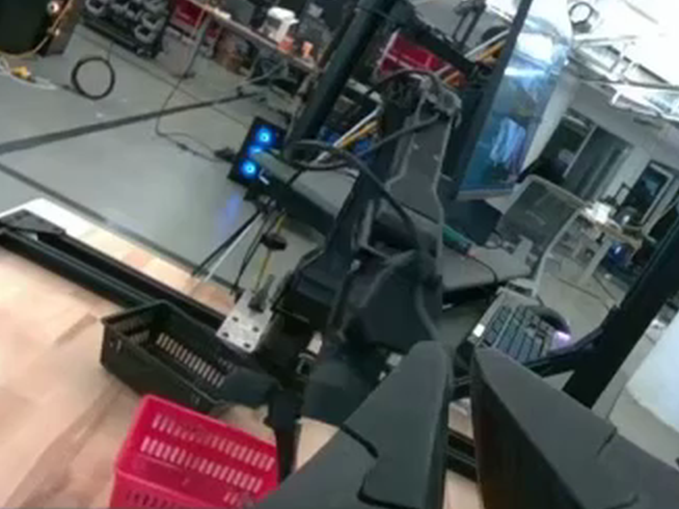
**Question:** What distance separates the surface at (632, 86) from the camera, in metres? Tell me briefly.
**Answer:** The depth of the surface at (632, 86) is 3.579 metres.

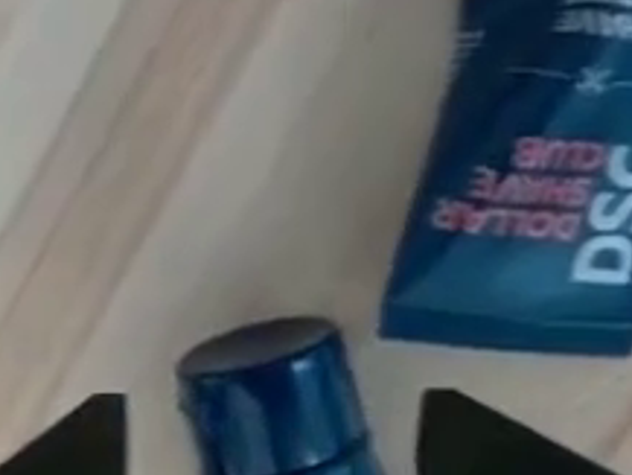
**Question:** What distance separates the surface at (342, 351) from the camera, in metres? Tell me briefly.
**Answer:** The depth of the surface at (342, 351) is 0.157 metres.

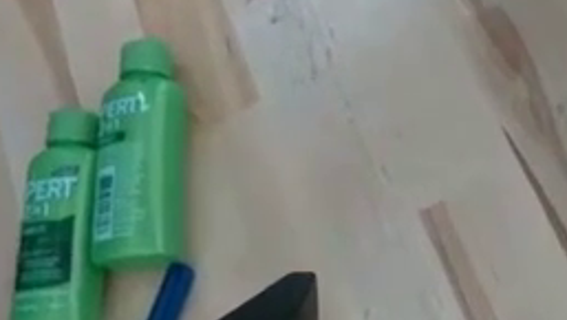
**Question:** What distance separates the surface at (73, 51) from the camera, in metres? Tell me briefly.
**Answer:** The depth of the surface at (73, 51) is 0.384 metres.

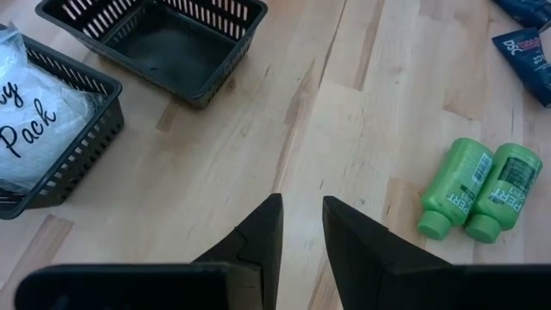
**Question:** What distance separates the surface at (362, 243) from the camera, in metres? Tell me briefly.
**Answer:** The depth of the surface at (362, 243) is 0.068 metres.

